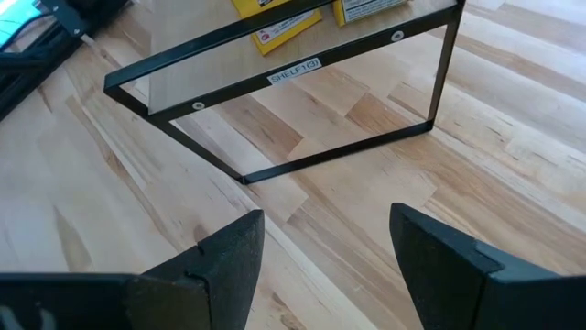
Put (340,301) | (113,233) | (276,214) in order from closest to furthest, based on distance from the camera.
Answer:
(340,301) < (276,214) < (113,233)

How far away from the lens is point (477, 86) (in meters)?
0.292

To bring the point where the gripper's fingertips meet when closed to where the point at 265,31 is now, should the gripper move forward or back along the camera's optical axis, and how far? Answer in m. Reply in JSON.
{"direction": "forward", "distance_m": 0.060}

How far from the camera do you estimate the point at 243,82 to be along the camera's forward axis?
18.3cm

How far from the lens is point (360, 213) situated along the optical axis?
0.282m

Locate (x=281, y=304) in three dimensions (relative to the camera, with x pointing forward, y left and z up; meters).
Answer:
(0.272, 0.016, -0.128)

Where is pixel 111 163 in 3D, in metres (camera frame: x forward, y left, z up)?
(0.395, 0.252, 0.003)

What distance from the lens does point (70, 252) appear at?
362 mm

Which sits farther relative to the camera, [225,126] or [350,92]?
[225,126]

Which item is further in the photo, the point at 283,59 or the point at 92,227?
the point at 92,227

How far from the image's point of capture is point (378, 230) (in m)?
0.271

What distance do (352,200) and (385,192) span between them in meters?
0.033

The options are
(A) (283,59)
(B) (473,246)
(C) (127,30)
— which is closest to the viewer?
(B) (473,246)

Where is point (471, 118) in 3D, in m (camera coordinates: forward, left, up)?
(0.283, -0.165, 0.045)

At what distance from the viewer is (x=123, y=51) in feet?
1.554

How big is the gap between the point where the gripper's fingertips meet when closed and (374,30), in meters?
0.115

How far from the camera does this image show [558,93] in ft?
0.882

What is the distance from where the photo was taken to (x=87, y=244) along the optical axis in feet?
1.178

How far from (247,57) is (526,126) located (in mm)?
253

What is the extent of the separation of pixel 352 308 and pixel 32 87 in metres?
0.617

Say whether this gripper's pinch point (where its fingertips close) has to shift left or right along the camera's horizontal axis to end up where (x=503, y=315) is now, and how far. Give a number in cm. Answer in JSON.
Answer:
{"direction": "right", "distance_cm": 2.7}

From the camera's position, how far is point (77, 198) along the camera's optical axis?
0.390m

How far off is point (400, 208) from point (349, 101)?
24.4 centimetres

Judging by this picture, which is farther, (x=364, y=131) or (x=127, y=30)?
(x=127, y=30)

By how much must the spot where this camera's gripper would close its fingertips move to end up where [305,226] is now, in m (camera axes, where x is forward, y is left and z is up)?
(0.183, 0.004, -0.041)

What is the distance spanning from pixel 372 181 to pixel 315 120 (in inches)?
3.67

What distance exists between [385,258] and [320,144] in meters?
0.130
